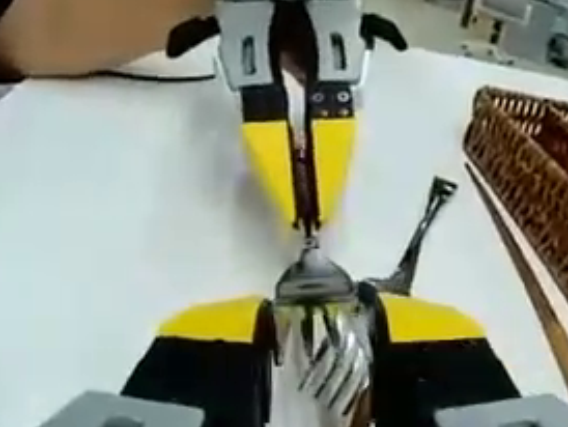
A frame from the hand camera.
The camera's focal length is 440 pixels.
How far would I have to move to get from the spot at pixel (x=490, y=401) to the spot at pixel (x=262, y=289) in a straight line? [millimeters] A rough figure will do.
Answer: approximately 150 mm
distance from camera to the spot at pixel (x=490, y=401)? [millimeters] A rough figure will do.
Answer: approximately 68 mm
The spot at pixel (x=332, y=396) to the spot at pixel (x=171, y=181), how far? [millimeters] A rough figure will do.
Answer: approximately 159 mm
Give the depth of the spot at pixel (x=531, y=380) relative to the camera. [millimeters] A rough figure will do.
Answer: approximately 173 mm
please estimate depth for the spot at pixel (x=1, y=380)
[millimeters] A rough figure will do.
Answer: approximately 135 mm
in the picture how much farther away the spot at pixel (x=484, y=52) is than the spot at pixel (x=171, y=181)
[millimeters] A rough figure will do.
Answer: approximately 3437 mm
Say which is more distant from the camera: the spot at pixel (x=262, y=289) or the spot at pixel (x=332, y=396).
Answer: the spot at pixel (x=262, y=289)
